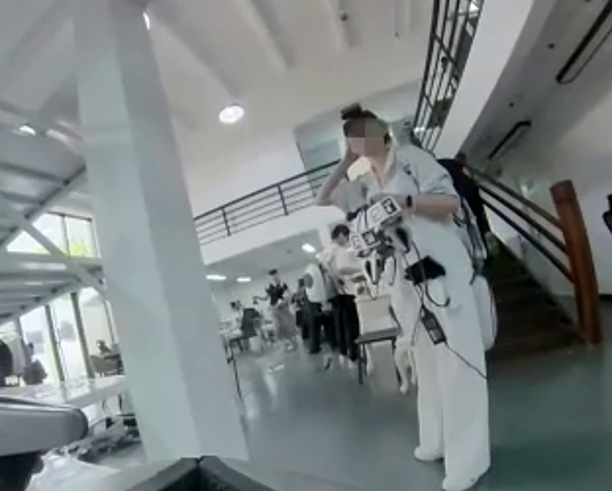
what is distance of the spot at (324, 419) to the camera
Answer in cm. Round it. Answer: 196 cm
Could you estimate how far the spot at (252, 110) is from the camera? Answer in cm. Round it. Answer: 640 cm
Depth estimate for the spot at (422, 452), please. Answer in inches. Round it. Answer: 50 in
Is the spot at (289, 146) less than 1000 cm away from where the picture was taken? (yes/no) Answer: yes
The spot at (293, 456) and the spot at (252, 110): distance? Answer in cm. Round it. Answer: 654 cm
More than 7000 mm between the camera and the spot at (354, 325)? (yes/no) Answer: no
